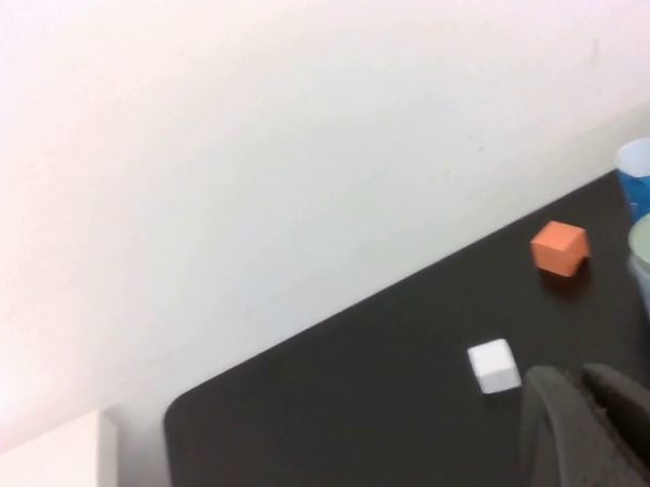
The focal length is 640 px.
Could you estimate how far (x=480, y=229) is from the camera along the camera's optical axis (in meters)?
0.744

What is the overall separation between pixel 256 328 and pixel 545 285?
0.307 metres

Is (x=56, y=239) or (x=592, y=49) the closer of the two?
(x=56, y=239)

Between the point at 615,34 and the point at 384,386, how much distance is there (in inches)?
17.28

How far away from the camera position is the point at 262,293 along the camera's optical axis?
68.5 centimetres

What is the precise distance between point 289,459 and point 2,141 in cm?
36.8

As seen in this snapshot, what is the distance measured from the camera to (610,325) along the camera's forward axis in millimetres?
583

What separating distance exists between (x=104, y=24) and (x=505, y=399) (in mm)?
454

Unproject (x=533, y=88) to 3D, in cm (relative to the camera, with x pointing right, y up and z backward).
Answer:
(21.7, 16.2, -67.7)

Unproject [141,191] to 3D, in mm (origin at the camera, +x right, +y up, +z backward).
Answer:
(-167, 47, -586)

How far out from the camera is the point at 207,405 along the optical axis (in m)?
0.687

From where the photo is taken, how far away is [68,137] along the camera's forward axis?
1.783 feet

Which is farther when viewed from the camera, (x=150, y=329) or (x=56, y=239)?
(x=150, y=329)

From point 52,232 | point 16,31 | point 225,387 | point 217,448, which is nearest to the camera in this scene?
point 16,31

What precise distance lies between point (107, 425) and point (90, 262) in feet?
0.576

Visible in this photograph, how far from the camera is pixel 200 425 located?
2.189 feet

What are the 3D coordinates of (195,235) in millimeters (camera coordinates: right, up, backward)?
(-126, 8, -625)

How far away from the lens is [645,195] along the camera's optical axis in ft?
1.786

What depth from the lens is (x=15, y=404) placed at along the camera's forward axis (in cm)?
64.9

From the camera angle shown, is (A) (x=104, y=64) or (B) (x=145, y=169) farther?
(B) (x=145, y=169)

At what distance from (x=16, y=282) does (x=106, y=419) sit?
0.563ft

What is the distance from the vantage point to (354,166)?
2.129 ft

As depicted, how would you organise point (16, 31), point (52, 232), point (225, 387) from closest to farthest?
1. point (16, 31)
2. point (52, 232)
3. point (225, 387)
